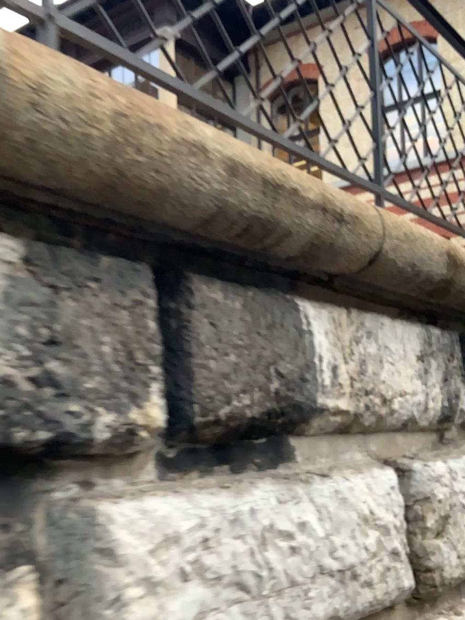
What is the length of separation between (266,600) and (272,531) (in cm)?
13

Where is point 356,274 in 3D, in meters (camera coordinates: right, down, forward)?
(0.32, -0.09, 1.92)

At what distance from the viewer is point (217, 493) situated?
1.37m

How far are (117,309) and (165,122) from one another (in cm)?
31

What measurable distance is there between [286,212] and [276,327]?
0.85ft

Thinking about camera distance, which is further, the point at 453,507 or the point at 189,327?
the point at 453,507

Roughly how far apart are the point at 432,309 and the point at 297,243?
98cm

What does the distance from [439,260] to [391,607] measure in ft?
3.18

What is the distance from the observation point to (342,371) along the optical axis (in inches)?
73.4

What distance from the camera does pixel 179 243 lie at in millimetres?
1498

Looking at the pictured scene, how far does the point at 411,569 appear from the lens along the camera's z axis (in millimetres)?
2006

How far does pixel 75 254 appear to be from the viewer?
119cm

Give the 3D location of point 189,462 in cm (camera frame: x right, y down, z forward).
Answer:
(-8, 29, 142)

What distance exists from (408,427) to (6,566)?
1.50 meters

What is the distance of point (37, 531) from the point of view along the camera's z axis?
1.06 metres

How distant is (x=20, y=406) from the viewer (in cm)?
103

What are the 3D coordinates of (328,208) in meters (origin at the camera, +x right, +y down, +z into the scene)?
(0.21, -0.22, 1.63)

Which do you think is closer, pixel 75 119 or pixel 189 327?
pixel 75 119

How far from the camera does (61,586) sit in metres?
1.07

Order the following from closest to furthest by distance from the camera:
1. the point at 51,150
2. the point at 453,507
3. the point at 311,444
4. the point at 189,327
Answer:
1. the point at 51,150
2. the point at 189,327
3. the point at 311,444
4. the point at 453,507

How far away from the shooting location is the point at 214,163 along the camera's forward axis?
1.29 m

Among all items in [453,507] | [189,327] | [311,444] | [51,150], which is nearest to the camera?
[51,150]

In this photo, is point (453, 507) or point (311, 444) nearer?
point (311, 444)
